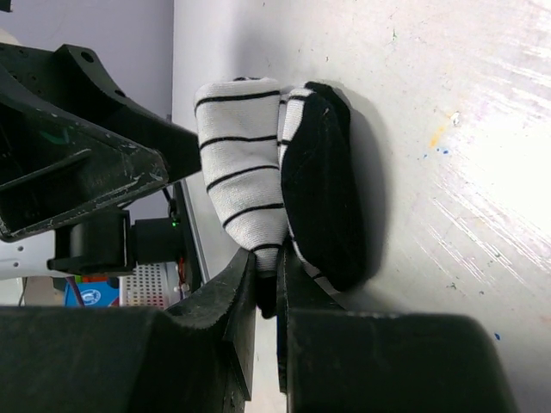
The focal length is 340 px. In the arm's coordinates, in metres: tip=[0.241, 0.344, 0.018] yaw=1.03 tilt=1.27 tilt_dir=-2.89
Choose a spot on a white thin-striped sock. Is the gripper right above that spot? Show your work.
White thin-striped sock: pixel (236, 112)
Going straight down, the gripper lands at: (295, 244)
Gap right in the picture ≈ 0.004 m
Gap up in the picture ≈ 0.056 m
Picture right, in the arm's axes = (cos(yaw), sin(yaw)) = (cos(1.03), sin(1.03)) = (0.515, 0.857)
Picture up, in the arm's axes = (-sin(yaw), cos(yaw)) = (-0.857, 0.515)
Move = gap right × picture right + gap up × picture up = 0.004 × (0.515, 0.857) + 0.056 × (-0.857, 0.515) = (-0.046, 0.032) m
New position = tip + move = (0.241, 0.344) + (-0.046, 0.032) = (0.195, 0.376) m
Length of the move = √((-0.046)² + 0.032²) = 0.056 m
Lined up (within 0.02 m)? 0.056 ≥ 0.02, so no
